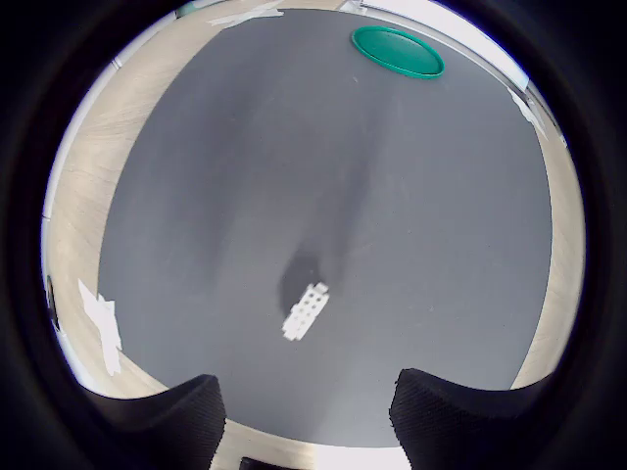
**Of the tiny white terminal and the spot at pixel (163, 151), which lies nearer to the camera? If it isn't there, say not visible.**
the tiny white terminal

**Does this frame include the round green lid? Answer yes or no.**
yes

